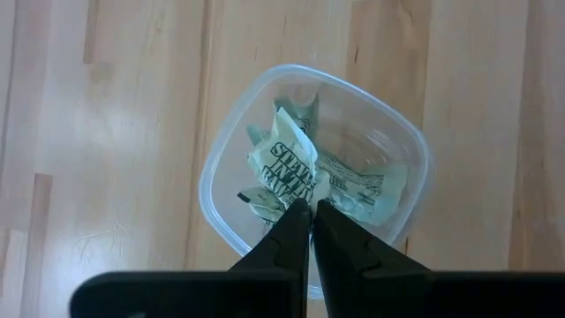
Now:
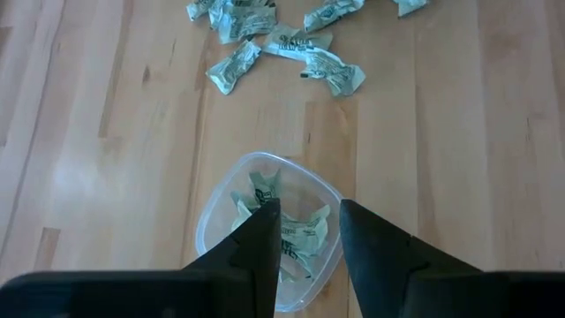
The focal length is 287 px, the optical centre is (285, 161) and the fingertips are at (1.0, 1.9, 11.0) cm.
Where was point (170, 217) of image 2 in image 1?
[174, 162]
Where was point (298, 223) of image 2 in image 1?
[350, 170]
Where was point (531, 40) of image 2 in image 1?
out of view
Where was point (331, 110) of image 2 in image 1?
[390, 14]
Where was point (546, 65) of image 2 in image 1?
out of view
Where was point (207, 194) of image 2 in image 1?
[215, 132]
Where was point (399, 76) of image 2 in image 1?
out of view
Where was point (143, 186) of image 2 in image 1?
[140, 123]
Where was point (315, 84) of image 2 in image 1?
out of view
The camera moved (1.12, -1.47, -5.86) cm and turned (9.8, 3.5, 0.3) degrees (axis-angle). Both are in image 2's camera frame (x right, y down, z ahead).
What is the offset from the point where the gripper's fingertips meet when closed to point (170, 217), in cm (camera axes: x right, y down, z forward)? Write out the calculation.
In image 1: (174, 162)
Lens distortion: small
With the camera's turn undone = (174, 162) rotated by (-9.8, -3.5, -0.3) degrees = (151, 213)
Shift in x = 151 - 170 = -19 px
Pixels from centre = 151 - 285 = -134 px
Depth = (focal length * move right - pixels from centre * move ahead) / shift = (287 * 1.12 - (-134) * (-5.86)) / (-19) = (321.44 - 785.24) / (-19) = -463.8 / (-19) = 24.4 cm
Right of the camera = (x - centre x) * depth / focal length = (170 - 285) * 24.4 / 287 = -9.8 cm
Down from the camera = (y - centre y) * depth / focal length = (217 - 161) * 24.4 / 287 = 4.8 cm
Offset = (right, down, depth) - fingertips = (-9.8, 4.8, 24.4) - (1.0, 1.9, 11.0) = (-10.8, 2.9, 13.4) cm
Between the fingers? no
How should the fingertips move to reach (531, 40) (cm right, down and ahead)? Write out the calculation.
In image 1: out of view, so can't triangulate
Estimated depth ~ 20.7 cm
Right of the camera ~ 18.0 cm
Down from the camera ~ -8.9 cm
Offset = (right, down, depth) - fingertips = (18.0, -8.9, 20.7) - (1.0, 1.9, 11.0) = (17.0, -10.8, 9.7) cm
Between the fingers? no
